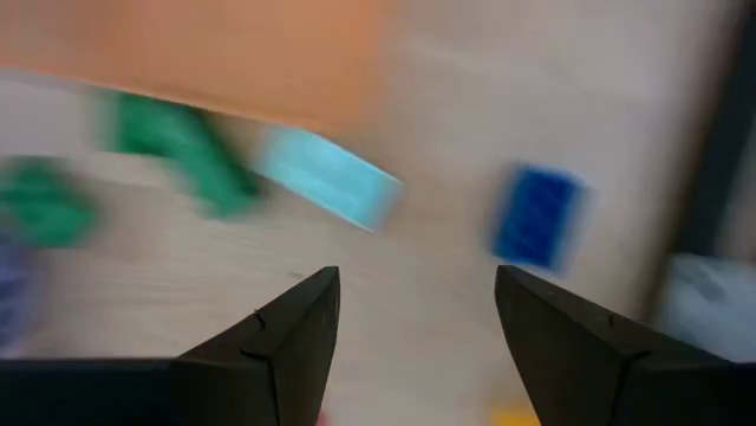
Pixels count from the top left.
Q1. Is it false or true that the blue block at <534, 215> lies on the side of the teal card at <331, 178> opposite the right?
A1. false

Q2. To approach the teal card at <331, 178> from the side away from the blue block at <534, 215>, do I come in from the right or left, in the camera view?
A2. left

